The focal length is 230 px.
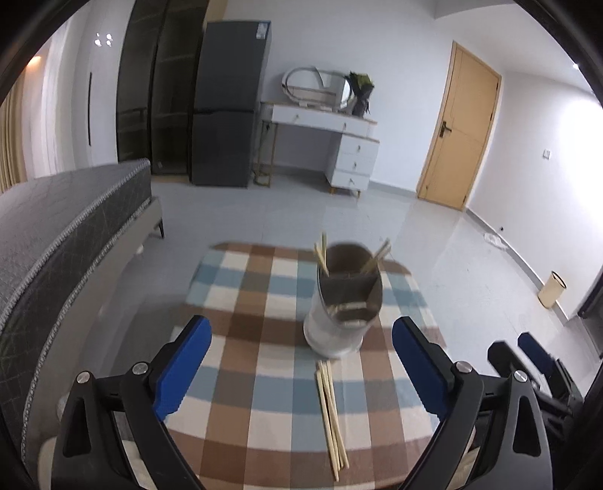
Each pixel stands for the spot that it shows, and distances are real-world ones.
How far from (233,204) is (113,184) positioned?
94.8 centimetres

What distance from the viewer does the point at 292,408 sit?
0.302 m

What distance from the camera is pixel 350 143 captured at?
1.678m

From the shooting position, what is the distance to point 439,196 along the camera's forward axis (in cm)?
252.2

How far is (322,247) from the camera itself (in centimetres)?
32.8

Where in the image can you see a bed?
(63, 230)

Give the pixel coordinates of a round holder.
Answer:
[345,301]

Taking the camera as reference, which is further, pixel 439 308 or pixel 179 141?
pixel 179 141

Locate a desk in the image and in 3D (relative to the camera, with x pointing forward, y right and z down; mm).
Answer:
[323,126], at (1563, 176, -997)

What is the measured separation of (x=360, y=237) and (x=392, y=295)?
96.0 cm

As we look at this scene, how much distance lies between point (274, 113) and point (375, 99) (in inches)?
42.87

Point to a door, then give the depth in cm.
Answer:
(457,127), 194.7 cm

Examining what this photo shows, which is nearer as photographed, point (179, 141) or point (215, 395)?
point (215, 395)

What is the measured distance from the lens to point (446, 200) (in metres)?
2.561

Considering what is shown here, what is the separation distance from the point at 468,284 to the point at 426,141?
1717 millimetres

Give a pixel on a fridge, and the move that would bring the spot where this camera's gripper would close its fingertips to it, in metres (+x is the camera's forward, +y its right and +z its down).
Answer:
(230,101), offset (1.200, -0.503, -1.144)

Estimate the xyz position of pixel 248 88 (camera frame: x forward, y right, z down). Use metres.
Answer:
(1.284, -0.369, -1.187)

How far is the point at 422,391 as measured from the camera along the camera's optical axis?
0.237 feet

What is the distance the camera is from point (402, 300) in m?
0.536

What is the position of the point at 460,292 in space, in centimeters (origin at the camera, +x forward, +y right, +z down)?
(116.8, 97.6, 21.4)

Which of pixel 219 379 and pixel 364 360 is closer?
pixel 219 379

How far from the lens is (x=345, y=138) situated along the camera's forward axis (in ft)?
5.402
